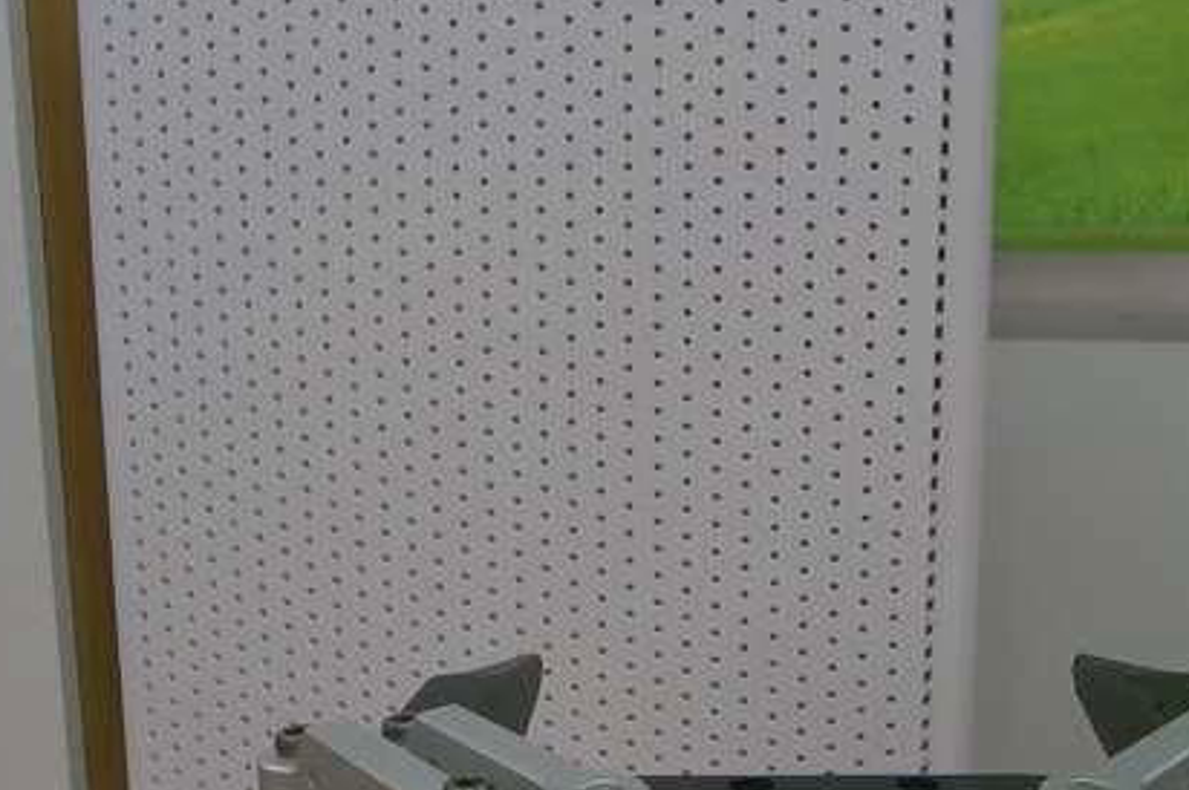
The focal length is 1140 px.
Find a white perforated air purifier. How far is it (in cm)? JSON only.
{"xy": [538, 56], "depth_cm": 62.6}
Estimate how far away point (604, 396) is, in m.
0.644
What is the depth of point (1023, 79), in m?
1.080
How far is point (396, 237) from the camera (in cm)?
65.5
